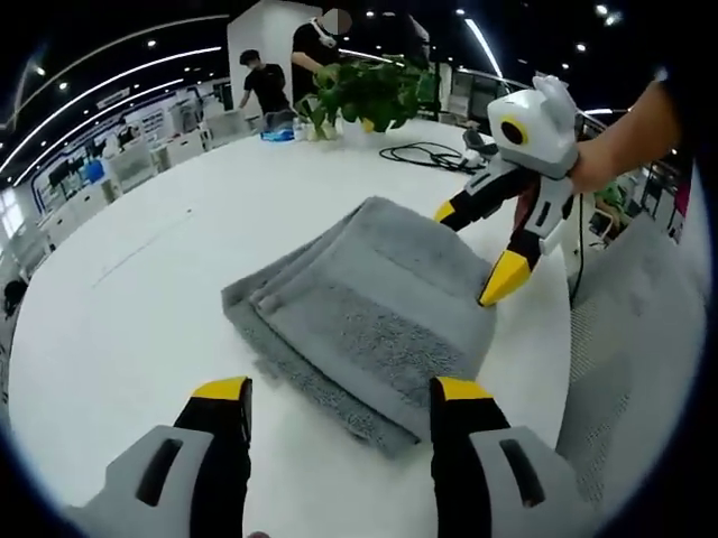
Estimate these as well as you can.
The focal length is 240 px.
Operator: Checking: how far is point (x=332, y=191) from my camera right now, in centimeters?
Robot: Approx. 39.0 centimeters.
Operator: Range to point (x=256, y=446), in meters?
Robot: Approx. 0.114 meters.
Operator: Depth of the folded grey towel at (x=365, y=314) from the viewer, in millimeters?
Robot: Approx. 151 millimeters.
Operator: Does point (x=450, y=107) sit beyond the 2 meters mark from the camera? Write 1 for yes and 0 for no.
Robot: 1
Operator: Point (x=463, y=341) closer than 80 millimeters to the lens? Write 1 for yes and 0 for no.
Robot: 0
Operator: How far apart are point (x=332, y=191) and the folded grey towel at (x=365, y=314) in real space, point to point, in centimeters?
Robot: Approx. 29.3 centimeters.
